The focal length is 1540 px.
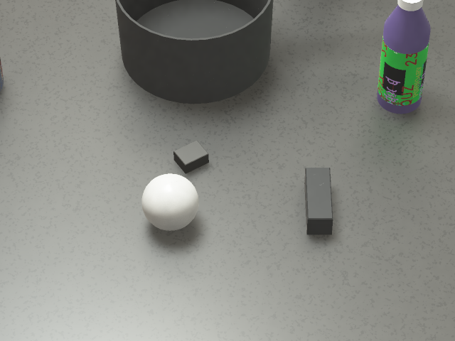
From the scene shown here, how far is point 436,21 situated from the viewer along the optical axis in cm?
204.6

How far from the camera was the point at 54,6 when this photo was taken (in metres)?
2.068

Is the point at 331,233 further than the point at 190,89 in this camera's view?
No

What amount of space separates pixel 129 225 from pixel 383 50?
377 mm

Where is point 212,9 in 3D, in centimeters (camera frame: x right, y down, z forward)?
(-2.0, -21.5, 205.7)

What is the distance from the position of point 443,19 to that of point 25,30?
1.821ft

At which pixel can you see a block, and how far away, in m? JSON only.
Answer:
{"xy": [318, 201], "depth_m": 1.804}

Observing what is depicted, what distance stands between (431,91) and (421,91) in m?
0.038

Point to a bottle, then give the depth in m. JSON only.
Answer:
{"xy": [404, 57], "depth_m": 1.862}

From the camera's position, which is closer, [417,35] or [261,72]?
[417,35]

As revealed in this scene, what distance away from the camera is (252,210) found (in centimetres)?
183.5

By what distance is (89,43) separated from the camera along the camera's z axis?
2.022 m

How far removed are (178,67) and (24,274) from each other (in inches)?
12.86

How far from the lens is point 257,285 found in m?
1.763

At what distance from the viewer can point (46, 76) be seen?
1983mm

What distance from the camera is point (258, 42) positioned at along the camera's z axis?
1.924 m

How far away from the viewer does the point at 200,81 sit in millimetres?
1918

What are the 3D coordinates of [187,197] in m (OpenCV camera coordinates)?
(-0.046, 0.031, 1.776)
